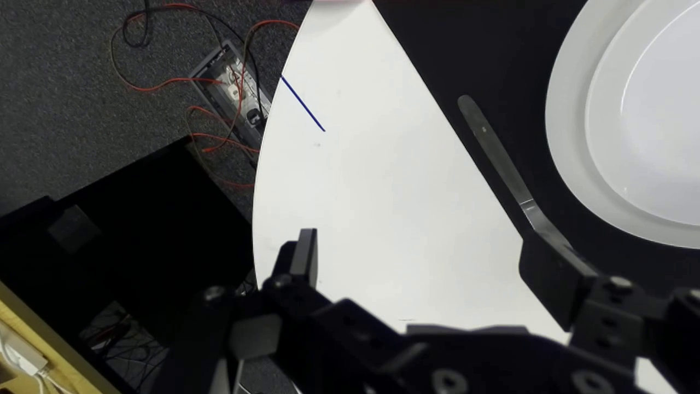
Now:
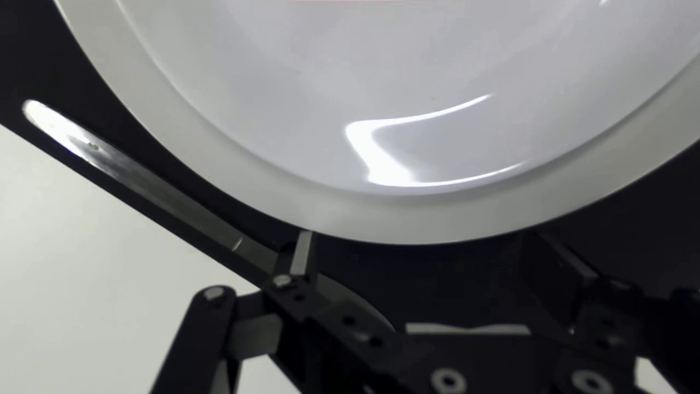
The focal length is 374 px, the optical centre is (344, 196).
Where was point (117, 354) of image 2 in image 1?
[393, 234]
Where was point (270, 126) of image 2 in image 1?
[612, 161]
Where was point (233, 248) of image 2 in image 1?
[519, 203]
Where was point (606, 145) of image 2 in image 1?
out of view
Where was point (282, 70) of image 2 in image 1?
[631, 138]
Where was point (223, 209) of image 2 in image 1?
[530, 182]
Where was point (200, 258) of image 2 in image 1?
[493, 201]
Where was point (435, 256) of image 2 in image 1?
[630, 244]
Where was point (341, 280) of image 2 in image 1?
[568, 239]
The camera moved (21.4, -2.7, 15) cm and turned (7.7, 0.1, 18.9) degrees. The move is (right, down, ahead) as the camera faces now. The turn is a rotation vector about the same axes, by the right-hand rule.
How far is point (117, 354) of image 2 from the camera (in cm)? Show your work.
Match in image 1: (393, 234)
Lens distortion: small
Corrected for the turn = (393, 234) rotated by (-7.7, -0.1, -18.9) degrees = (411, 266)
Parallax in x = 411 - 117 = 294 px
Pixels from centre = 411 - 344 = 67 px
Depth = (focal length × move right - pixels from centre × move ahead) / parallax = (374 × 21.4 - 67 × 15) / 294 = (8003.6 - 1005) / 294 = 6998.6 / 294 = 23.8 cm
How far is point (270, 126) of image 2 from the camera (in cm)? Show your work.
Match in image 1: (612, 161)
Lens distortion: small
Corrected for the turn = (612, 161) rotated by (-7.7, -0.1, -18.9) degrees = (589, 127)
Parallax in x = 589 - 270 = 319 px
Pixels from centre = 589 - 344 = 245 px
Depth = (focal length × move right - pixels from centre × move ahead) / parallax = (374 × 21.4 - 245 × 15) / 319 = (8003.6 - 3675) / 319 = 4328.6 / 319 = 13.6 cm
